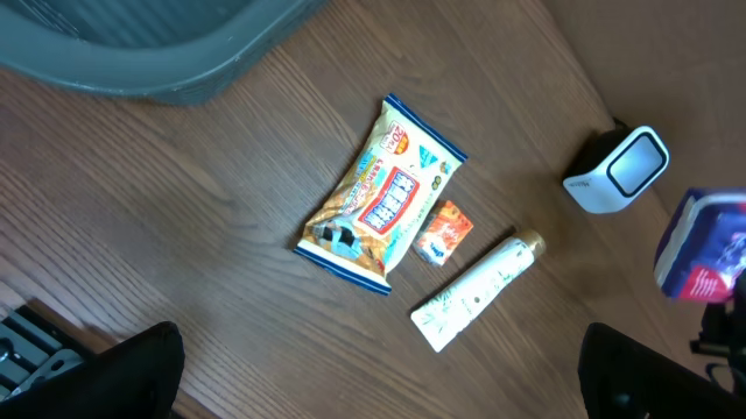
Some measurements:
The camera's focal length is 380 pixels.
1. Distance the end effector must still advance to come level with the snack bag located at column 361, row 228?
33.4 centimetres
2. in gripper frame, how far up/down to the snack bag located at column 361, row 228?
15.1 centimetres down
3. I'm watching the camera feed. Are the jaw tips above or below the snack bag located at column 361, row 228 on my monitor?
Below
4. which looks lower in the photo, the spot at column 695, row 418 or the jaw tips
The spot at column 695, row 418
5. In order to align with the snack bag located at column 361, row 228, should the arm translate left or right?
Left
